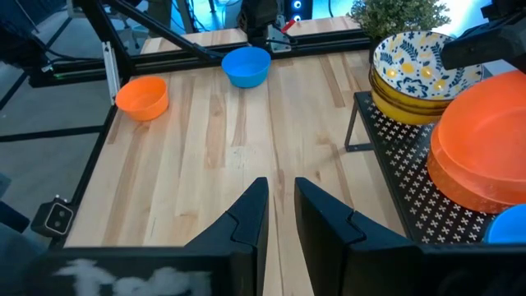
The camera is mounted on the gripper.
<question>Find the true width of the orange bowl at pixel column 141, row 99.</question>
<answer>roughly 11.9 cm</answer>
<question>Which is nearer to us in this shot, the cream patterned mini bowl at pixel column 413, row 74 or the orange bowl at pixel column 141, row 99?</question>
<answer>the cream patterned mini bowl</answer>
<question>depth from camera for the blue bowl at pixel column 245, row 64</question>
<answer>roughly 68.9 cm</answer>
<question>Measure the cream patterned mini bowl at pixel column 413, row 74 to the blue bowl at pixel column 245, row 64, straight line.</question>
<answer>roughly 42.6 cm</answer>
